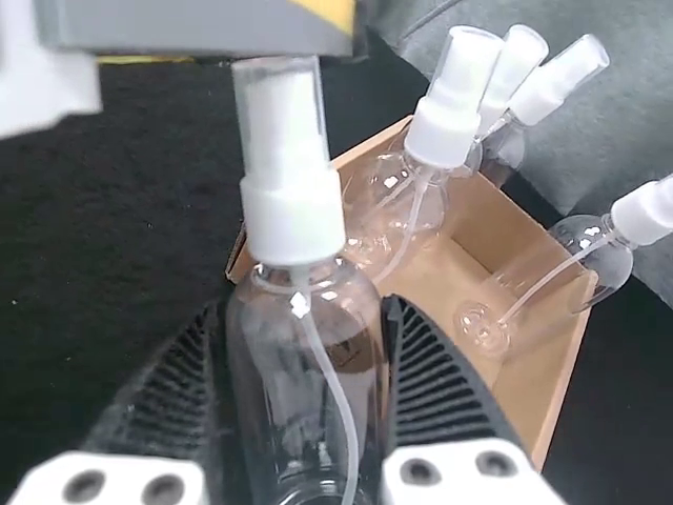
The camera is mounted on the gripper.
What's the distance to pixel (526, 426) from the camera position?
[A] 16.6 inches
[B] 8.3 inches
B
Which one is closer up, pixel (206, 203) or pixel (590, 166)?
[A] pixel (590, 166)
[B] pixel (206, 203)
B
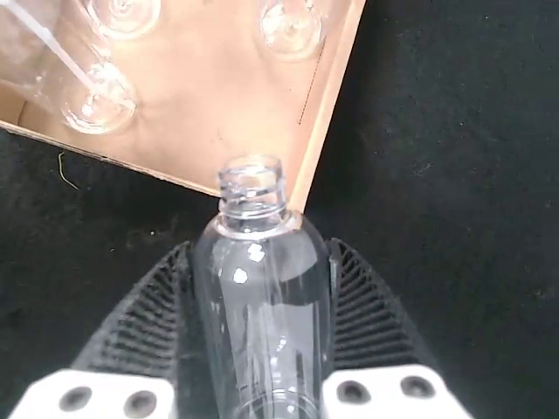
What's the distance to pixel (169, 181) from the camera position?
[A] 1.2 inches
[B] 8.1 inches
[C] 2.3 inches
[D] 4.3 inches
B
